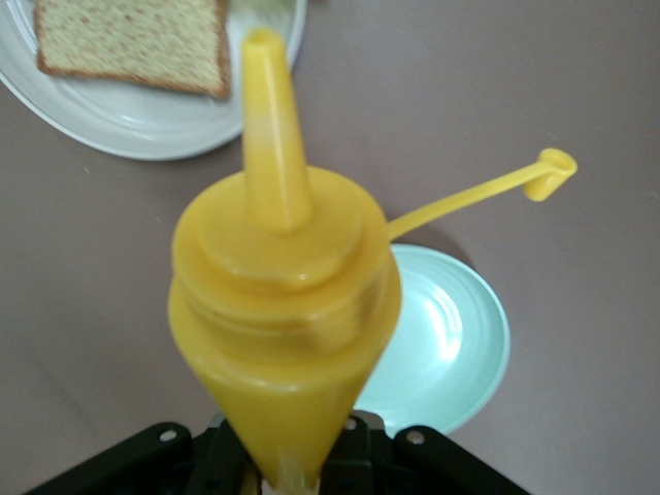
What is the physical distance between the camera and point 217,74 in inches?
9.64

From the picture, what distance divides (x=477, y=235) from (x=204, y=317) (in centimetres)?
27.7

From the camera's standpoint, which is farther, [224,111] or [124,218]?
[124,218]

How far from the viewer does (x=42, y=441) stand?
0.383 m

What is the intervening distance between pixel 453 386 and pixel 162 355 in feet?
0.853

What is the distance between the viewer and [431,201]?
0.304 m

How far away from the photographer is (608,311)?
347mm

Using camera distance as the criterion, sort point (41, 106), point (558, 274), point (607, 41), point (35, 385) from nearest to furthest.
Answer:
point (41, 106) → point (607, 41) → point (558, 274) → point (35, 385)

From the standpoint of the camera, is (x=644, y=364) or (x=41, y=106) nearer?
(x=41, y=106)

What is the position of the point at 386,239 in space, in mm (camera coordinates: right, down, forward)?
(13, -2, 94)

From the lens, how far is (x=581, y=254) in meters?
0.326

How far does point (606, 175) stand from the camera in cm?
30.2

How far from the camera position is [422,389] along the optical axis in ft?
1.194

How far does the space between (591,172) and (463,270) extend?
124 millimetres

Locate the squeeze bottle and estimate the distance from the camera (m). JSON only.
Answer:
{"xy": [284, 310], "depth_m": 0.078}

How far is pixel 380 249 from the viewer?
0.089m

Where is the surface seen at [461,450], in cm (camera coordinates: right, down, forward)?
(3.4, 5.3, 10.4)

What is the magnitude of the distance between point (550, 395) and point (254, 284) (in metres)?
0.401
